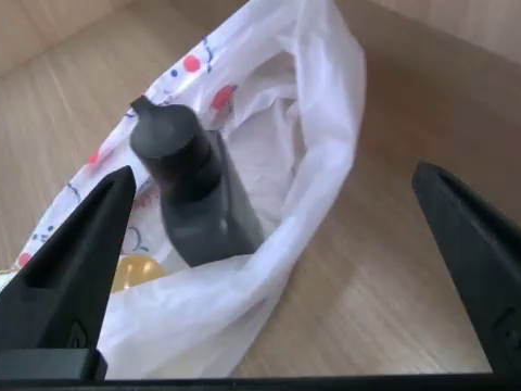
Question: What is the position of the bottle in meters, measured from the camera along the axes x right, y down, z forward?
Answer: (-0.014, 0.016, 0.176)

